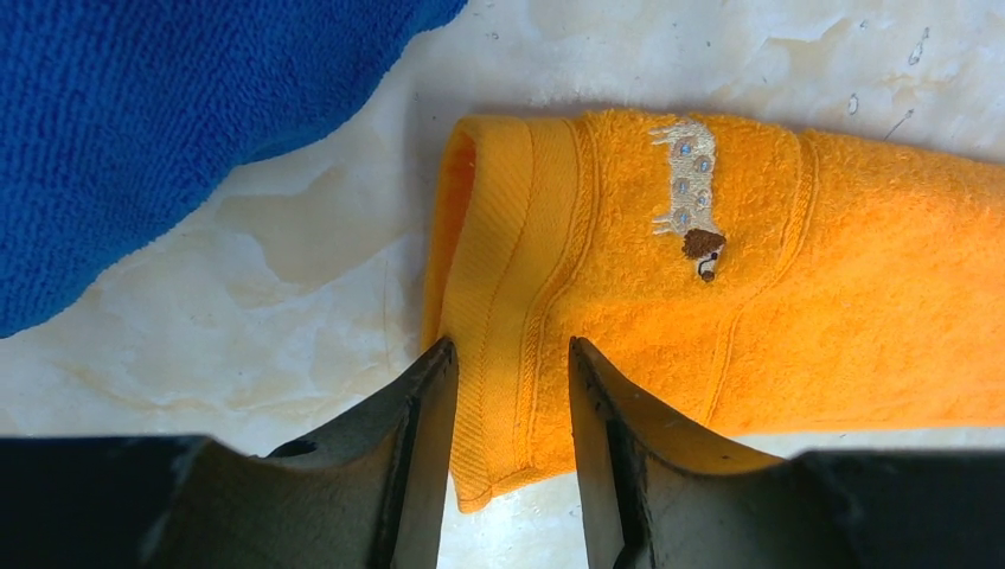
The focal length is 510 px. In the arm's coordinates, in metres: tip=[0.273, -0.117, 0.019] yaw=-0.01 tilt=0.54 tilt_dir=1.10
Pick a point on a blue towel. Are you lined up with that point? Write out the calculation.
Blue towel: pixel (161, 91)
Where the gripper would land: (509, 347)
Gap right in the picture ≈ -0.062 m
Gap up in the picture ≈ 0.072 m
Picture right, in the arm's axes = (cos(yaw), sin(yaw)) = (cos(-0.01), sin(-0.01)) = (1.000, -0.010)
Picture up, in the arm's axes = (-sin(yaw), cos(yaw)) = (0.010, 1.000)
Move = gap right × picture right + gap up × picture up = -0.062 × (1.000, -0.010) + 0.072 × (0.010, 1.000) = (-0.061, 0.073) m
Target = tip + move = (0.273, -0.117) + (-0.061, 0.073) = (0.212, -0.044) m
Distance to move = √((-0.061)² + 0.073²) = 0.095 m
Lined up (within 0.02 m)? 0.095 ≥ 0.02, so no
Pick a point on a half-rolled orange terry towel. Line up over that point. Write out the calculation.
Half-rolled orange terry towel: pixel (769, 260)
Where the gripper would land: (509, 347)
Gap right in the picture ≈ 0.078 m
Gap up in the picture ≈ 0.024 m
Picture right, in the arm's axes = (cos(yaw), sin(yaw)) = (cos(-0.01), sin(-0.01)) = (1.000, -0.010)
Picture up, in the arm's axes = (-sin(yaw), cos(yaw)) = (0.010, 1.000)
Move = gap right × picture right + gap up × picture up = 0.078 × (1.000, -0.010) + 0.024 × (0.010, 1.000) = (0.078, 0.023) m
Target = tip + move = (0.273, -0.117) + (0.078, 0.023) = (0.351, -0.094) m
Distance to move = √(0.078² + 0.023²) = 0.081 m
Lined up before the move (within 0.02 m)? 0.081 ≥ 0.02, so no
